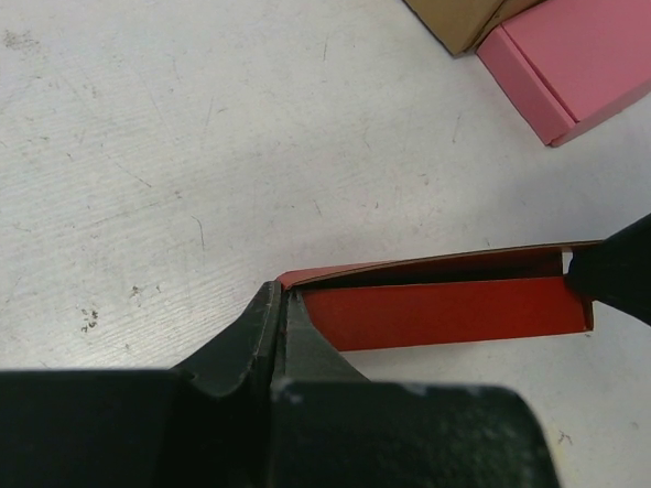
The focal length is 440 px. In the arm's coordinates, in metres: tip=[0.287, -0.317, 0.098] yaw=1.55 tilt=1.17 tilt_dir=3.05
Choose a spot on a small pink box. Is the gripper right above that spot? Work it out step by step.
Small pink box: at (571, 60)
Spot straight below the gripper: (263, 321)
Offset right in the picture ≈ 0.189 m
Offset up in the picture ≈ 0.167 m
Picture right, in the arm's axes = (cos(yaw), sin(yaw)) = (cos(1.55), sin(1.55)) = (0.021, 1.000)
Picture up, in the arm's axes = (-sin(yaw), cos(yaw)) = (-1.000, 0.021)
Move = offset right * picture right + offset up * picture up = 0.189 * (0.021, 1.000) + 0.167 * (-1.000, 0.021) = (-0.163, 0.193) m
New position = tip + move = (0.287, -0.317) + (-0.163, 0.193) = (0.124, -0.124) m
Distance to move = sqrt((-0.163)^2 + 0.193^2) = 0.253 m
Lined up (within 0.02 m)? 0.253 >= 0.02, so no
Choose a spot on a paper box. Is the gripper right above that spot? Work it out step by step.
Paper box: at (510, 293)
Spot straight below the gripper: (263, 321)
Offset right in the picture ≈ 0.082 m
Offset up in the picture ≈ 0.003 m
Picture right, in the arm's axes = (cos(yaw), sin(yaw)) = (cos(1.55), sin(1.55)) = (0.021, 1.000)
Picture up, in the arm's axes = (-sin(yaw), cos(yaw)) = (-1.000, 0.021)
Move = offset right * picture right + offset up * picture up = 0.082 * (0.021, 1.000) + 0.003 * (-1.000, 0.021) = (-0.001, 0.082) m
New position = tip + move = (0.287, -0.317) + (-0.001, 0.082) = (0.286, -0.235) m
Distance to move = sqrt((-0.001)^2 + 0.082^2) = 0.082 m
Lined up (within 0.02 m)? 0.082 >= 0.02, so no
